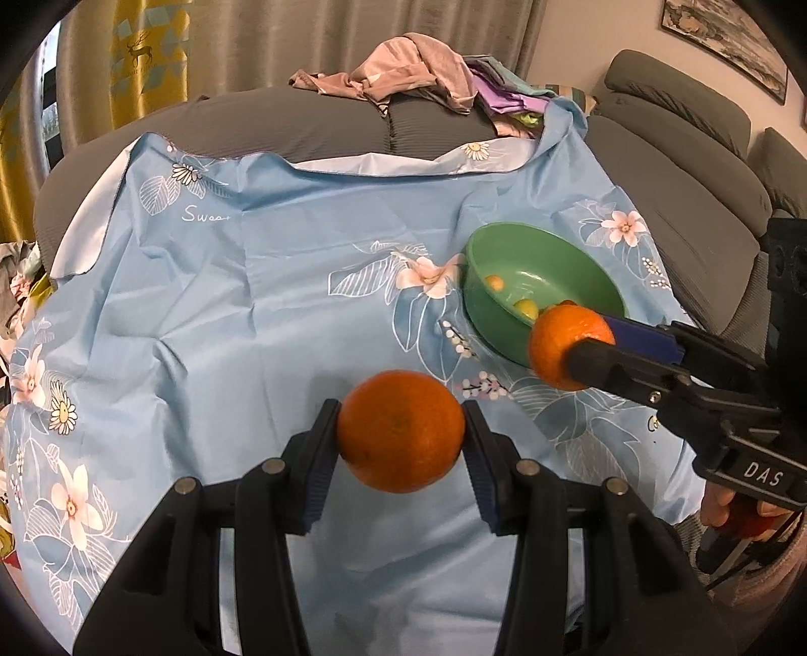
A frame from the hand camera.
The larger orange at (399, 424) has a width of 42 mm.
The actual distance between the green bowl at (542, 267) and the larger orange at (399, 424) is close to 388 mm.
